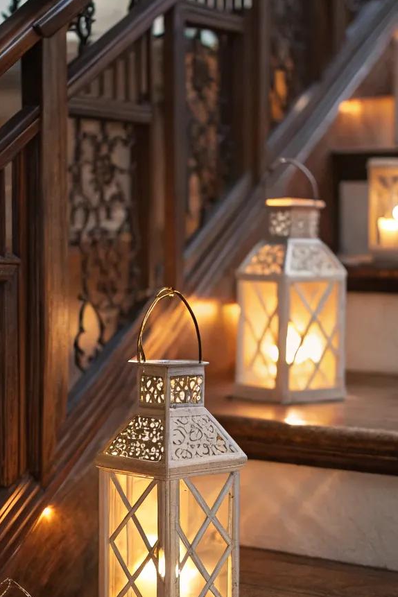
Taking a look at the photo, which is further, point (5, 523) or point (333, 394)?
point (333, 394)

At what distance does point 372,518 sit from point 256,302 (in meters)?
0.51

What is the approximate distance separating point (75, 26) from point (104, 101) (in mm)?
134

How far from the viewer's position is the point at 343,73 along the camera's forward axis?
2.86 meters

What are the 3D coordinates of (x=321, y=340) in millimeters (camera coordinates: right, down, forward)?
(233, 79, 2172)

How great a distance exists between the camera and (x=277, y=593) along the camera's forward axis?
5.78ft

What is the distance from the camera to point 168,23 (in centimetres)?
208

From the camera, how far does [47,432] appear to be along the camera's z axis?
68.8 inches

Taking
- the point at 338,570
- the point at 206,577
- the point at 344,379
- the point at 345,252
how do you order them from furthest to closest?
the point at 345,252 → the point at 344,379 → the point at 338,570 → the point at 206,577

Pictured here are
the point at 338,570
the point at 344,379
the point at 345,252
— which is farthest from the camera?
the point at 345,252

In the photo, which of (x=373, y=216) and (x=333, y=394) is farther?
(x=373, y=216)

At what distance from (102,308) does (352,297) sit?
2.15 feet

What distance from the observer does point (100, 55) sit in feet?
6.13

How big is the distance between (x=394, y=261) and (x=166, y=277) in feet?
2.05

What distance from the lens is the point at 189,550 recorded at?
1.58 metres

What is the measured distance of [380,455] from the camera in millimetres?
1839

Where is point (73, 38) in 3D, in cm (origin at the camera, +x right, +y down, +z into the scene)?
(-36, -74, 325)

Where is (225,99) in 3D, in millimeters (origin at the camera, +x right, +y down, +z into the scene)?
(54, -417, 2384)

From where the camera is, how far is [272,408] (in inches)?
82.5

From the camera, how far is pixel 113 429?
191 centimetres

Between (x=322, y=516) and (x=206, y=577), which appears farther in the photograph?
(x=322, y=516)

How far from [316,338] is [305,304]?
8cm

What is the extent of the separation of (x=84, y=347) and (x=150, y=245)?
768mm
